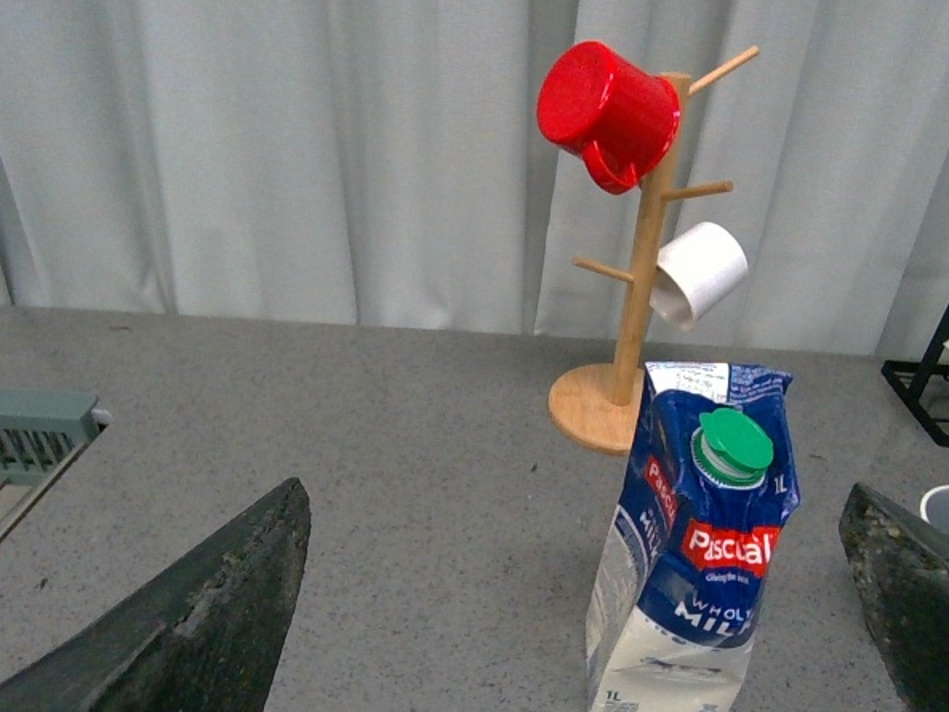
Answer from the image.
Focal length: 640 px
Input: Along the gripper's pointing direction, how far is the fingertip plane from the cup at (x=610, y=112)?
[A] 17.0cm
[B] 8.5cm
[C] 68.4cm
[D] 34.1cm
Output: D
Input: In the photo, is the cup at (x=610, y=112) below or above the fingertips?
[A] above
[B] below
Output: A
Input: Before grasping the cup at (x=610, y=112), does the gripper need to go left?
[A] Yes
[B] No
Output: B
